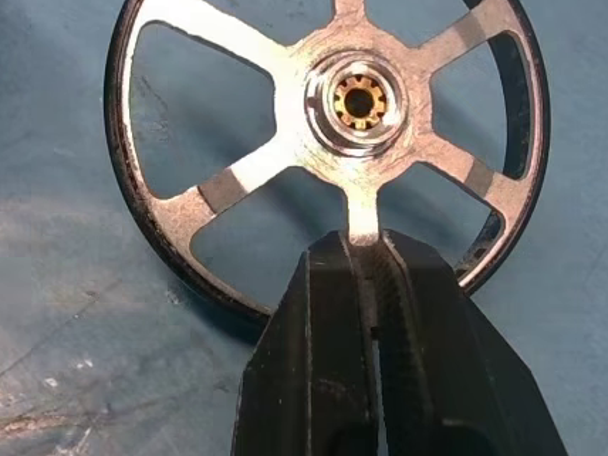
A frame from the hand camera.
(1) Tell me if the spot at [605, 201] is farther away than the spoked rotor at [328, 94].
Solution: Yes.
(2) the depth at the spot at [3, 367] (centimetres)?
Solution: ~9.7 centimetres.
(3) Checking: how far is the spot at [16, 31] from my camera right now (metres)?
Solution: ~0.128 metres.
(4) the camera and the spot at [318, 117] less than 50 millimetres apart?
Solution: No.
